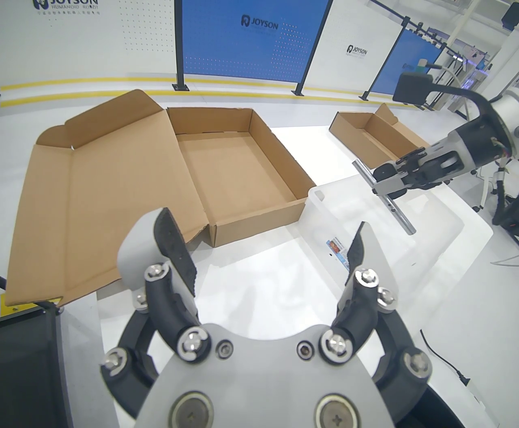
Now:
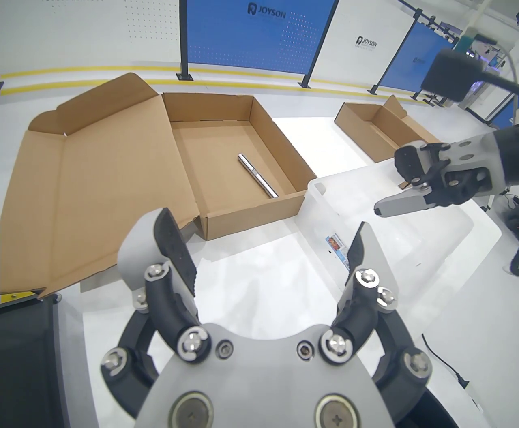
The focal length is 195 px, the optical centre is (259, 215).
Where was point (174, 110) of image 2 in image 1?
[178, 123]
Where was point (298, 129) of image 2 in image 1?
[295, 139]
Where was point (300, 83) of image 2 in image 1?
[293, 91]
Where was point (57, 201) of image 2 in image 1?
[69, 213]
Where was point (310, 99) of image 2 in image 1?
[304, 106]
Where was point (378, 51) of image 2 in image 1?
[368, 59]
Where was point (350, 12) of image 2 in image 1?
[340, 22]
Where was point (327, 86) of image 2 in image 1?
[320, 93]
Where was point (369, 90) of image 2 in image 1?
[361, 97]
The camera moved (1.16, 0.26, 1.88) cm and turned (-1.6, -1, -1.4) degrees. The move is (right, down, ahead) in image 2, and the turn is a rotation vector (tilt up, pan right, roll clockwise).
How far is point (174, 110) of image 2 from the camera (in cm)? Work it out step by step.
Same point in image 1: (178, 123)
Lens distortion: small
Corrected for the turn = (178, 123) rotated by (1.6, 1, 1.4) degrees = (183, 115)
Parallax in x = 183 - 174 = 9 px, too small to triangulate
Depth by eye ≈ 42.6 cm
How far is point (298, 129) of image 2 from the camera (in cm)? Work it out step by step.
Same point in image 1: (295, 139)
Lens distortion: small
Corrected for the turn = (295, 139) rotated by (1.6, 1, 1.4) degrees = (301, 133)
Parallax in y = 133 - 129 = 4 px, too small to triangulate
Depth by eye ≈ 57.2 cm
